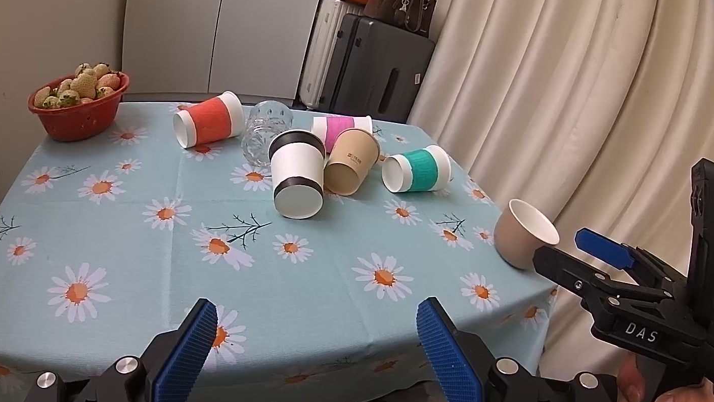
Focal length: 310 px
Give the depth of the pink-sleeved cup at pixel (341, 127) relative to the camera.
The camera sees the pink-sleeved cup at pixel (341, 127) at a depth of 0.455 m.
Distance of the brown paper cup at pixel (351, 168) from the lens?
The camera is separated from the brown paper cup at pixel (351, 168) by 0.386 m.
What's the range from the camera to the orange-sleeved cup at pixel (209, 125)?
From the viewpoint of this photo, the orange-sleeved cup at pixel (209, 125) is 0.403 m away.
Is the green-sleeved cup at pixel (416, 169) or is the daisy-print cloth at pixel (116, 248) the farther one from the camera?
Of the pair the green-sleeved cup at pixel (416, 169) and the daisy-print cloth at pixel (116, 248), the one farther out is the green-sleeved cup.
